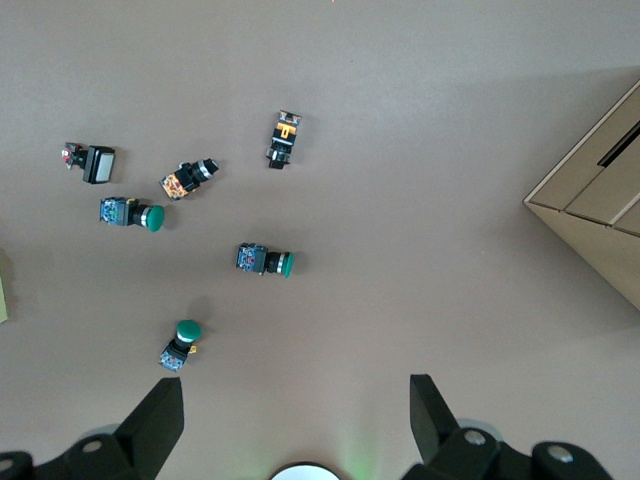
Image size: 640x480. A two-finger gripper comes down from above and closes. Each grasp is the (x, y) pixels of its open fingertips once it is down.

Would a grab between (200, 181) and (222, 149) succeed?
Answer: No

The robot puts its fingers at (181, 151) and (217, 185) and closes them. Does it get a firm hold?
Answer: Yes

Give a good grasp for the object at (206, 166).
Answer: [[178, 157], [205, 191]]

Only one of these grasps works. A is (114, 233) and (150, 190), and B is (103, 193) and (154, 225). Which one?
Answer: A

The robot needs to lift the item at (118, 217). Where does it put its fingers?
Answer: [[134, 230], [137, 191]]

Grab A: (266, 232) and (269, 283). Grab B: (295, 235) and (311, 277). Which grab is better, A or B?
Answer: A

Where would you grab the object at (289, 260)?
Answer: [[263, 277], [269, 240]]

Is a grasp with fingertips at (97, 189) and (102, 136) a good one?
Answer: Yes

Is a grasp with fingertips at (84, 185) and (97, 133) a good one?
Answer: Yes

